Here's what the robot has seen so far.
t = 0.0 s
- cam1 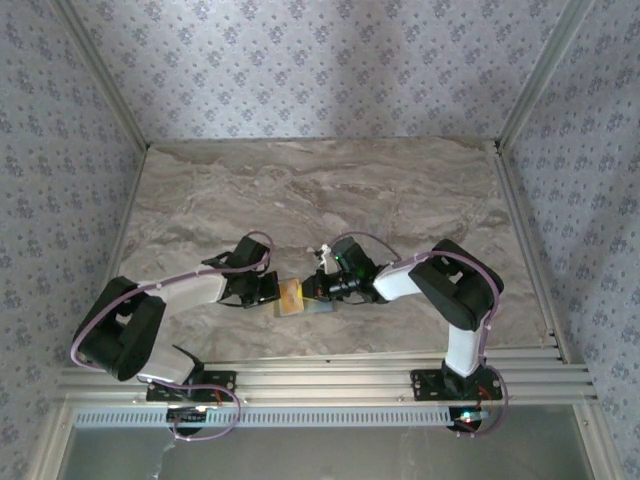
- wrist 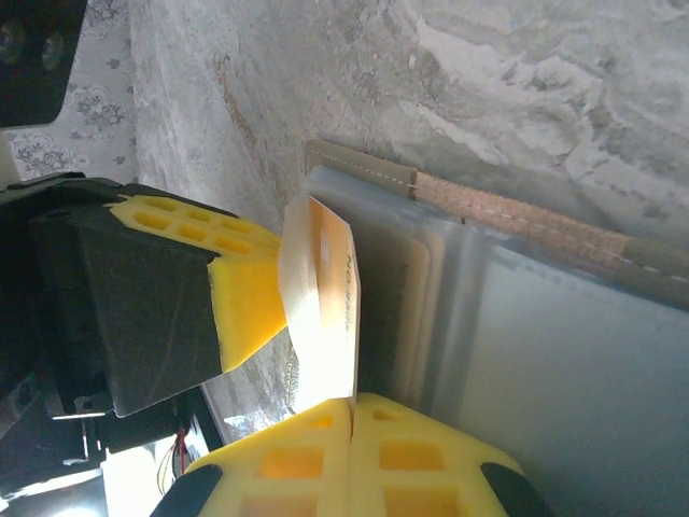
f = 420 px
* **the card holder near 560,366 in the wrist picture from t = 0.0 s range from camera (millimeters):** 61
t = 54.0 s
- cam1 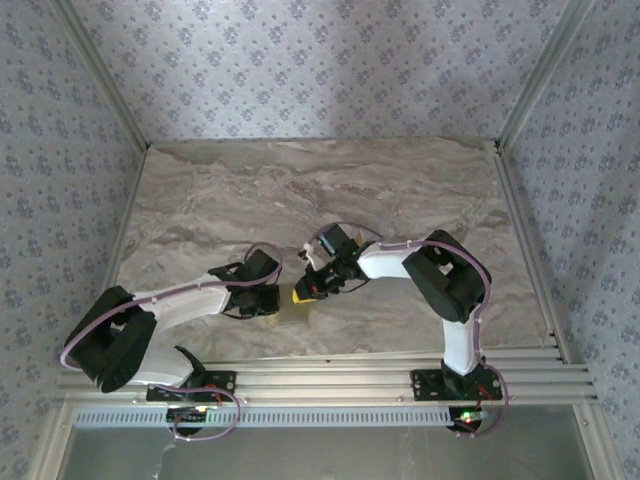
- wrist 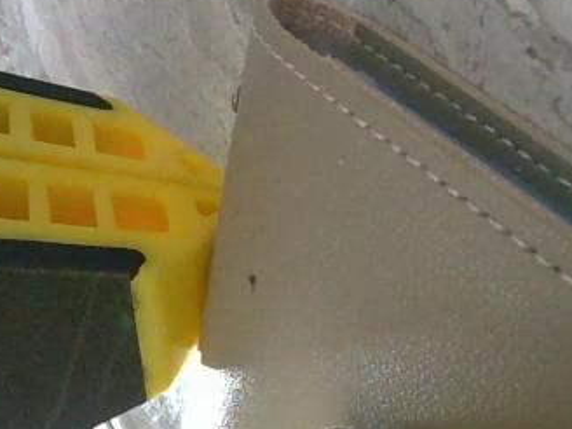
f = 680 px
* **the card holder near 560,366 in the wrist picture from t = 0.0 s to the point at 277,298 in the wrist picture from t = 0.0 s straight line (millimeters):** 84
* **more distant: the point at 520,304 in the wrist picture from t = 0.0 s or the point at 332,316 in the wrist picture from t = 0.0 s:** point at 332,316 in the wrist picture from t = 0.0 s
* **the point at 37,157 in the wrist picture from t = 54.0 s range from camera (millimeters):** 119
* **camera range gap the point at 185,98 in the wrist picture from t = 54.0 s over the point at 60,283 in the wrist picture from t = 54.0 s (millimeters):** 58
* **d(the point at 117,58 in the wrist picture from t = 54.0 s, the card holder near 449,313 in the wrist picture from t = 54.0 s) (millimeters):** 144
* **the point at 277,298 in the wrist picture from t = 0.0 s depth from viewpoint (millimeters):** 127
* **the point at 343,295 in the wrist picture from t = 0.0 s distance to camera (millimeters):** 90
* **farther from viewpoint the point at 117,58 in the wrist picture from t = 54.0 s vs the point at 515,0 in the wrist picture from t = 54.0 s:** point at 117,58 in the wrist picture from t = 54.0 s
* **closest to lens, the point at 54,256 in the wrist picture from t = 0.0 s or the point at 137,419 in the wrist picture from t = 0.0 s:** point at 54,256 in the wrist picture from t = 0.0 s
